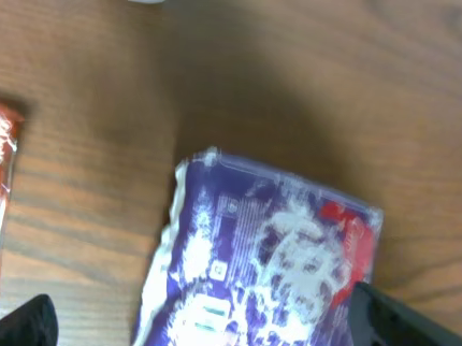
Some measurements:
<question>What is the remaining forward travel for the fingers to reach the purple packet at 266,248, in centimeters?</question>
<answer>Approx. 8.3 centimeters</answer>
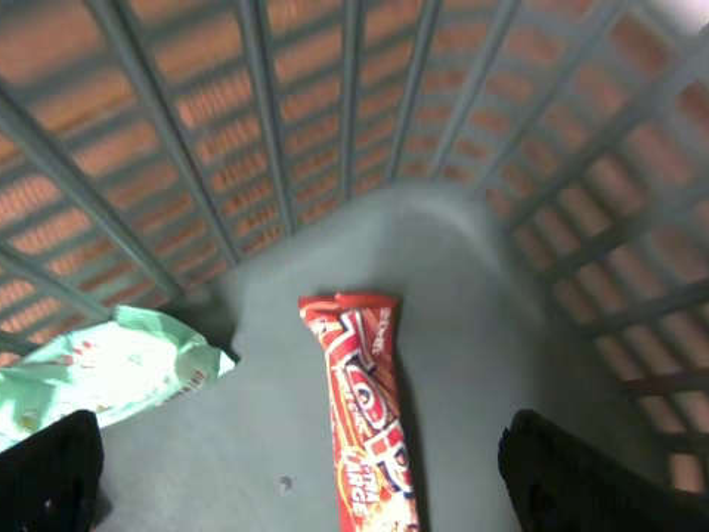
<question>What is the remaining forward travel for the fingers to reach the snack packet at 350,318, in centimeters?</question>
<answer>Approx. 14.2 centimeters</answer>
